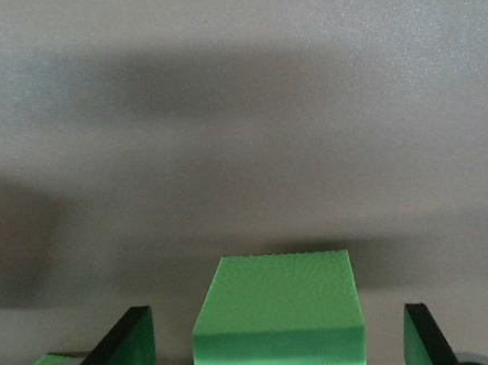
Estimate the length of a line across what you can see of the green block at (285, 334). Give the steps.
True span: about 5.7 cm
Edge pixels: (193, 334), (364, 334)
Span in the image = 364 - 193 = 171 px
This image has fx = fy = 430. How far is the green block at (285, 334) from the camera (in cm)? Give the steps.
Depth = focal length * true span / span in the image = 430 * 5.7 / 171 = 14.3 cm
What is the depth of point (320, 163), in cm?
19.5
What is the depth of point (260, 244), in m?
0.203
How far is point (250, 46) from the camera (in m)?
0.184
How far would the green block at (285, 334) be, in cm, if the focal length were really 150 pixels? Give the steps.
Depth = focal length * true span / span in the image = 150 * 5.7 / 171 = 5.0 cm
